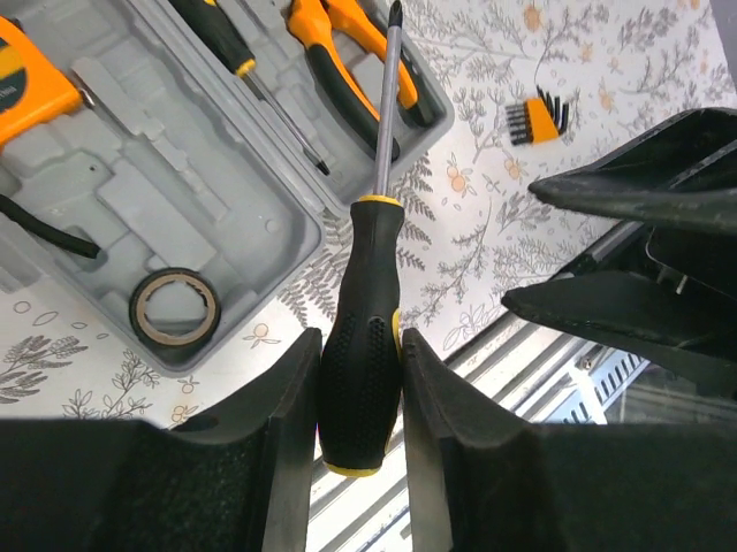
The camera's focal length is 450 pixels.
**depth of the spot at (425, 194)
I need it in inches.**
12.7 inches

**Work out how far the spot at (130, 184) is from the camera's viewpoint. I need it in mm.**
225 millimetres

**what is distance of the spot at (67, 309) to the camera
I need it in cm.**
22.7 centimetres

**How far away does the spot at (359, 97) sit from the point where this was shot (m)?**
0.272 metres

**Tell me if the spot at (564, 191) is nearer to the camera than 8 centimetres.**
nope

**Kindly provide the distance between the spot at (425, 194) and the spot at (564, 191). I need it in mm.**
196 millimetres

